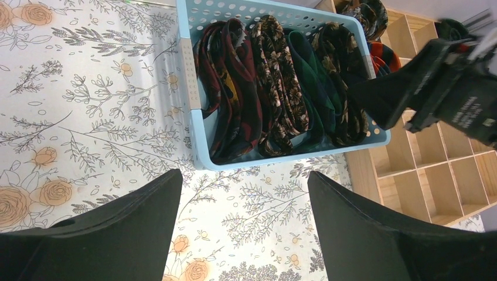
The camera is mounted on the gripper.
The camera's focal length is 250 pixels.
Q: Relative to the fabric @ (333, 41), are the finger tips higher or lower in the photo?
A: Lower
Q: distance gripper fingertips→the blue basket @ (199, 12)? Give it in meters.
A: 0.253 meters
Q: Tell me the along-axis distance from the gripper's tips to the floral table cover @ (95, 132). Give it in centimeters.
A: 11.0 centimeters
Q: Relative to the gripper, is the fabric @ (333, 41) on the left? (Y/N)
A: N
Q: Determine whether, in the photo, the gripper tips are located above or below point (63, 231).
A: Above
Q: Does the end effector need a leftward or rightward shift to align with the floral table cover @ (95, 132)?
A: Left
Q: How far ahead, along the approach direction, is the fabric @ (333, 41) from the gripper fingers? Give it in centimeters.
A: 29.7 centimeters
